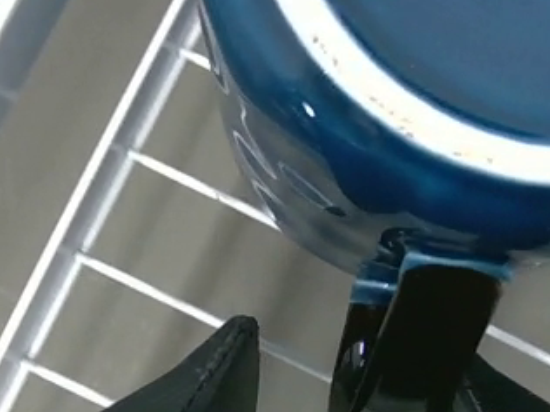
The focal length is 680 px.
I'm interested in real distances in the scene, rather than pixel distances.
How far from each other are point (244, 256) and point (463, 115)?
0.133m

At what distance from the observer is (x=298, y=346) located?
196 millimetres

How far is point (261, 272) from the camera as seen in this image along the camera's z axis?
0.199 m

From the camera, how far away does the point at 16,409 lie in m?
0.196

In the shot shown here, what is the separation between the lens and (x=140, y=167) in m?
0.205

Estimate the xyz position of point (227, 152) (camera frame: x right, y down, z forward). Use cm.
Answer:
(-1.4, -1.6, 20.5)

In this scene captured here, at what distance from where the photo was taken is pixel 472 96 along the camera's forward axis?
7.3 cm

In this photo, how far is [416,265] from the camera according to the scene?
0.083m

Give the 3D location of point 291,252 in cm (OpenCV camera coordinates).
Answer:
(0.5, 1.4, 20.0)

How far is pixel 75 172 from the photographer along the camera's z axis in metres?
0.206

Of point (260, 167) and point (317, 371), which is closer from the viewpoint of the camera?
point (260, 167)

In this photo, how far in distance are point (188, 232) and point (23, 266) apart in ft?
0.160

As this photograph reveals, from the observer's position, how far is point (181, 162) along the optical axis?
0.673 ft

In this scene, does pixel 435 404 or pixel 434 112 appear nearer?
pixel 434 112

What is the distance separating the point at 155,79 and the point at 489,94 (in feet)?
0.493

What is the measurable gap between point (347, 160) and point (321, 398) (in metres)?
0.132

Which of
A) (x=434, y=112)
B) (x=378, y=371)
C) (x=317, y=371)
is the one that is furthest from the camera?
(x=317, y=371)

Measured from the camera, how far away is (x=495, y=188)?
0.236ft

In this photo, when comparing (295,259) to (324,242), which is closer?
(324,242)

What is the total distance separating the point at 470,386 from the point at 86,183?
140mm

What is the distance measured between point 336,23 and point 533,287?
0.485ft

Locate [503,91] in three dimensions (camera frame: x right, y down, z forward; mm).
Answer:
(25, -12, 73)

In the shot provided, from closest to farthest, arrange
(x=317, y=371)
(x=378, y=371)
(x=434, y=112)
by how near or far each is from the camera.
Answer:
(x=434, y=112), (x=378, y=371), (x=317, y=371)
